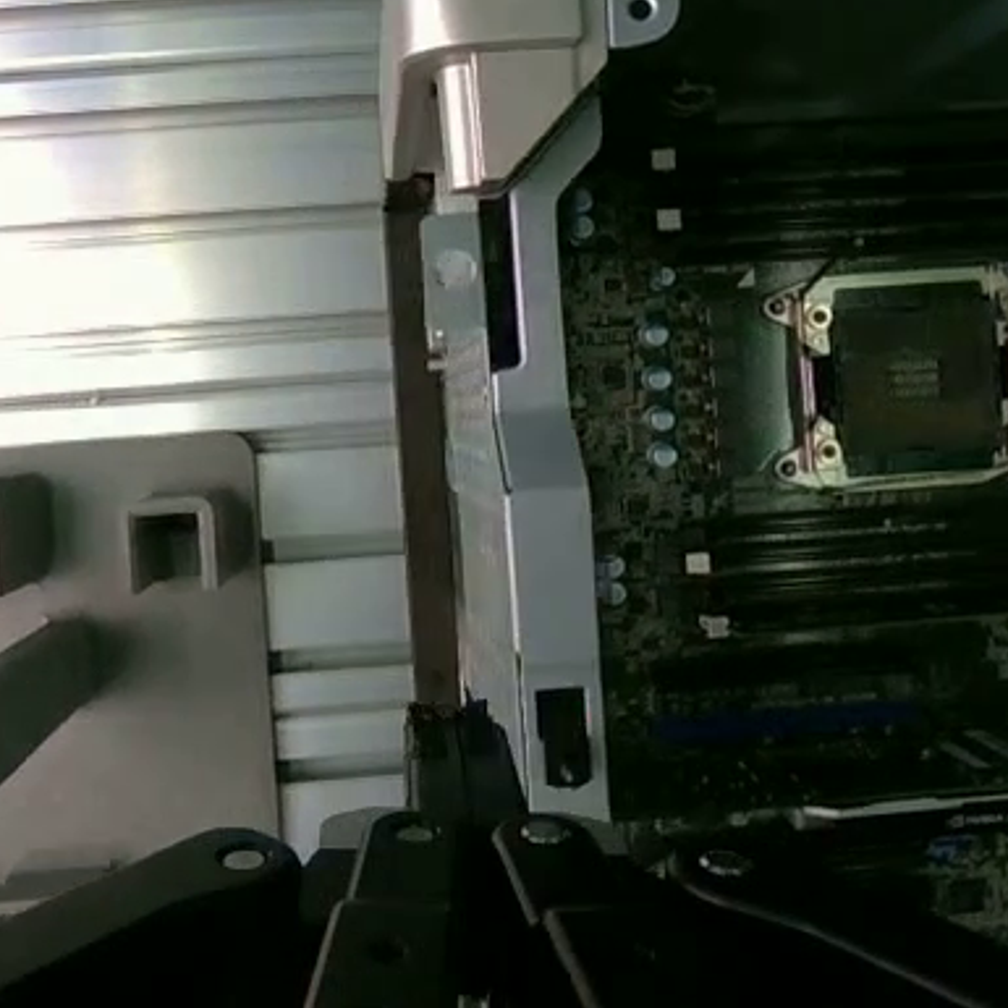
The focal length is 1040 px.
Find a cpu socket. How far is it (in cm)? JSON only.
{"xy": [912, 360], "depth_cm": 35.9}
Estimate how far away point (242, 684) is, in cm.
36.8
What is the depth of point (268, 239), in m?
0.374
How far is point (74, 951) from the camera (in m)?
0.087
